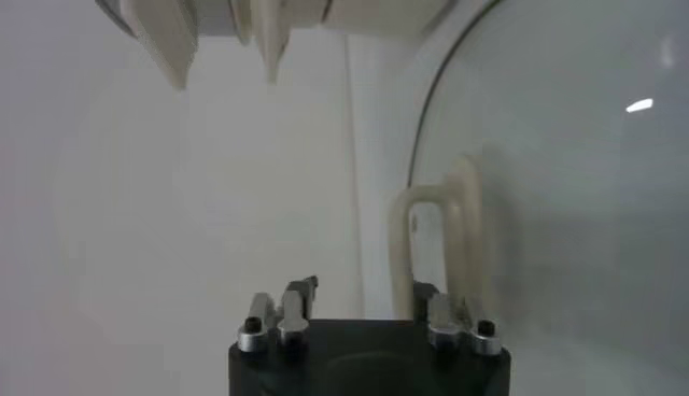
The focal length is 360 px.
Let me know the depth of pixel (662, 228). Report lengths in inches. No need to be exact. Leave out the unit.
5
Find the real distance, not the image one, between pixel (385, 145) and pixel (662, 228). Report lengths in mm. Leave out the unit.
293
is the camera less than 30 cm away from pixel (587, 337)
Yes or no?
yes
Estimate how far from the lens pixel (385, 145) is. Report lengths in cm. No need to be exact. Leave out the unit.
40
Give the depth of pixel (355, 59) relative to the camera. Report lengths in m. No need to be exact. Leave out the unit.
0.49
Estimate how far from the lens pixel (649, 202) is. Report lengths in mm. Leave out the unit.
128
